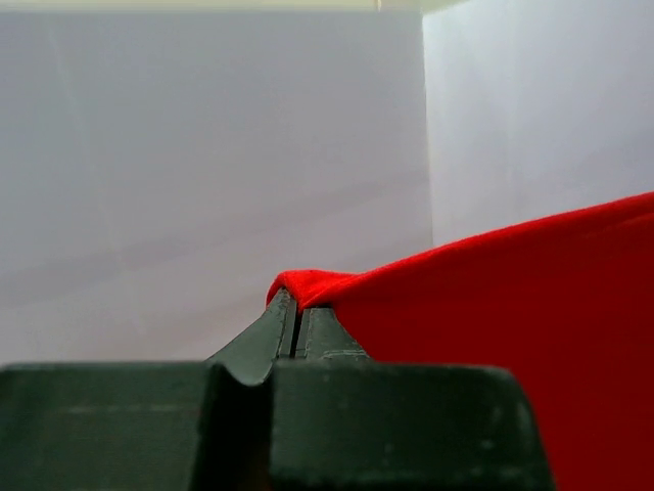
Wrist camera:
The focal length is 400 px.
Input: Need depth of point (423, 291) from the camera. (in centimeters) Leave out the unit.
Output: 14.7
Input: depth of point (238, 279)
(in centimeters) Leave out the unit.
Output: 89.2
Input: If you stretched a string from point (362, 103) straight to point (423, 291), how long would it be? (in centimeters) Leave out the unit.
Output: 90.7
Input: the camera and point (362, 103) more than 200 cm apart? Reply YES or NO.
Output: NO
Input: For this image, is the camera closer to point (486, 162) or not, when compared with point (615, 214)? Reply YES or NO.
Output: NO
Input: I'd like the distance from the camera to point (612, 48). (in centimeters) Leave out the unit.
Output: 71.0
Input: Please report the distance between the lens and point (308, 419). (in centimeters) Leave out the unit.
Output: 3.3
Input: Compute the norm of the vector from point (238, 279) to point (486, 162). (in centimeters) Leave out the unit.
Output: 66.1
